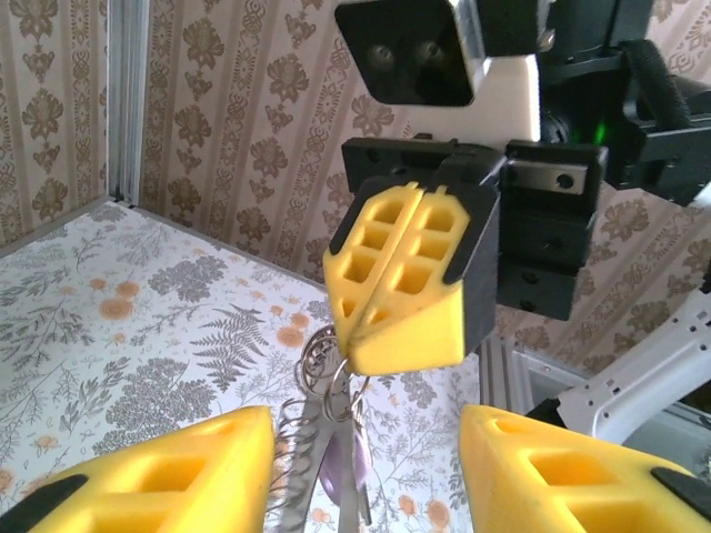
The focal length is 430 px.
Q: What is the depth value of the spot at pixel [684, 445]? No need to be exact.
A: Approx. 73cm.
Q: how far apart the spot at pixel [99, 164] and the spot at pixel [493, 458]
No need to be exact.
A: Approx. 86cm.
Q: How far is the spot at pixel [93, 363] from me, looking through this camera? No need to be exact.
A: Approx. 50cm.
Q: What's the depth to the spot at pixel [614, 53]? No need to be exact.
A: Approx. 20cm.
Q: I want to know how far the spot at pixel [493, 458] is from the camera. No need to be exact.
A: Approx. 7cm.
Q: Find the depth of the spot at pixel [476, 310]. No need to be exact.
A: Approx. 14cm.
